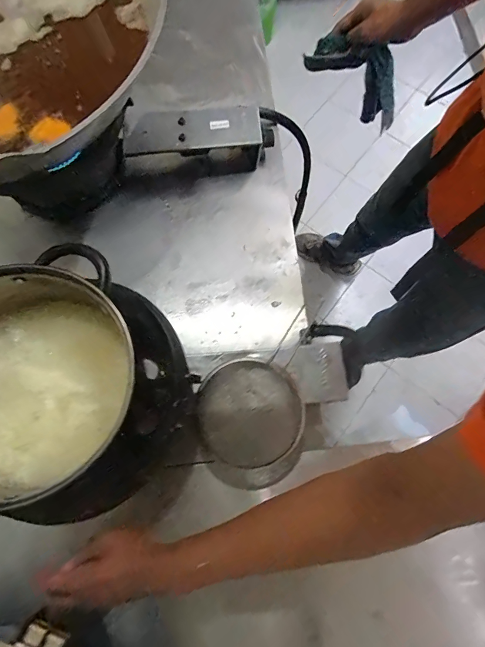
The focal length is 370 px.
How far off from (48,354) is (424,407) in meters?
1.244

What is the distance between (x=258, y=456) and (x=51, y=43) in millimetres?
619

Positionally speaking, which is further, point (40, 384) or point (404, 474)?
point (40, 384)

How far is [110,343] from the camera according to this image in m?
0.455

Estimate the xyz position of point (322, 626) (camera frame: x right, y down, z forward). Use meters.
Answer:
(0.118, 0.448, 0.543)

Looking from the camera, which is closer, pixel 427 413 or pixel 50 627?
pixel 50 627

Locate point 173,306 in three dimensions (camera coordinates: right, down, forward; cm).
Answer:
(-11.8, -3.0, 62.8)

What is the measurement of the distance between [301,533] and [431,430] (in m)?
1.079

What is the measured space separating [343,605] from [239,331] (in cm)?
44.7

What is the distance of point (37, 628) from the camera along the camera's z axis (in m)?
0.439

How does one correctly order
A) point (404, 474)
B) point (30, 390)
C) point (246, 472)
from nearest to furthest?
point (404, 474) → point (30, 390) → point (246, 472)

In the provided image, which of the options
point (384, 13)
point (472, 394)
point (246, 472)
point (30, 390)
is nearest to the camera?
point (30, 390)

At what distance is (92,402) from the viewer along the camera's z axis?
43.3 centimetres

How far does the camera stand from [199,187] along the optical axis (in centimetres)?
70.3

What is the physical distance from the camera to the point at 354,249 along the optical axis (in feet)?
4.024

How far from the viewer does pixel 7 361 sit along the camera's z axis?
0.433m

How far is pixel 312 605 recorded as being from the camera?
0.555 meters

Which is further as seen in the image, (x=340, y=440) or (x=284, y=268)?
(x=340, y=440)

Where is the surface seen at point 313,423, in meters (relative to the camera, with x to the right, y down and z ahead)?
(0.113, 0.160, 0.588)

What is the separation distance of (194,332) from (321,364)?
22.0 cm

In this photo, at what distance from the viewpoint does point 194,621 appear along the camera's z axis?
53.5cm

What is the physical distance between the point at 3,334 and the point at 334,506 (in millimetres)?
419

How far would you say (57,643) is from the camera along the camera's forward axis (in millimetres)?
438
